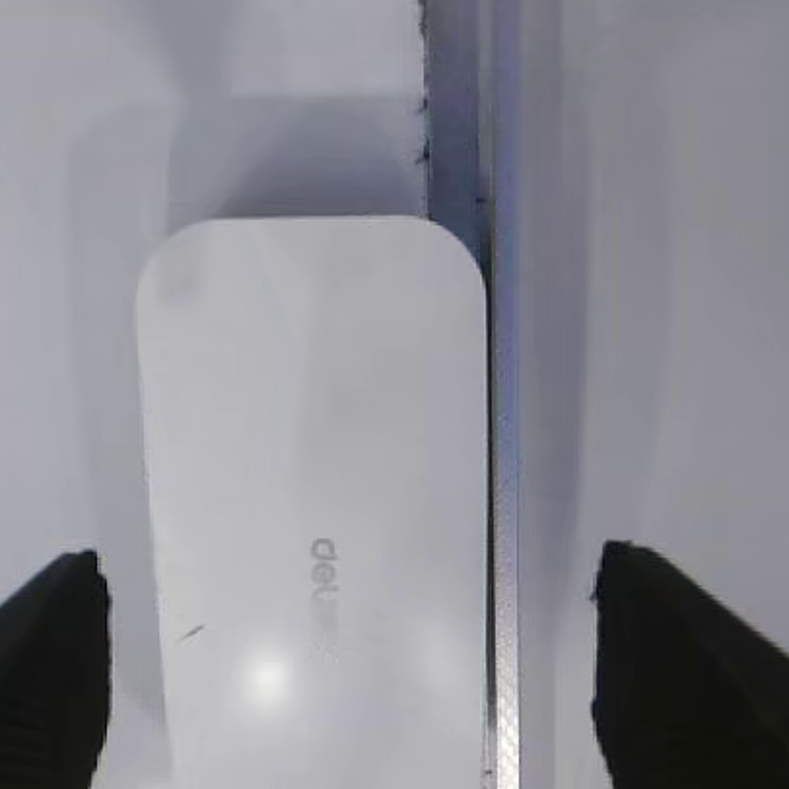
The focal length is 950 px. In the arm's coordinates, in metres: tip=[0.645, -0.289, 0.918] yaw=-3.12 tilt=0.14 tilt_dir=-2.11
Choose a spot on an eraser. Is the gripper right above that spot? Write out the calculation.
Eraser: pixel (313, 539)
Going straight down, the gripper lands at: (323, 463)
Gap right in the image ≈ -0.001 m
Gap up in the image ≈ -0.015 m
Image right, in the arm's axes = (cos(yaw), sin(yaw)) = (cos(-3.12), sin(-3.12)) = (-1.000, -0.022)
Image up, in the arm's axes = (-sin(yaw), cos(yaw)) = (0.022, -1.000)
Move = gap right * image right + gap up * image up = -0.001 * (-1.000, -0.022) + (-0.015) * (0.022, -1.000) = (0.001, 0.015) m
Goal = tip + move = (0.645, -0.289) + (0.001, 0.015) = (0.646, -0.274) m
Distance to move = sqrt(0.001^2 + 0.015^2) = 0.015 m
Lined up (within 0.02 m)? 0.015 < 0.02, so yes
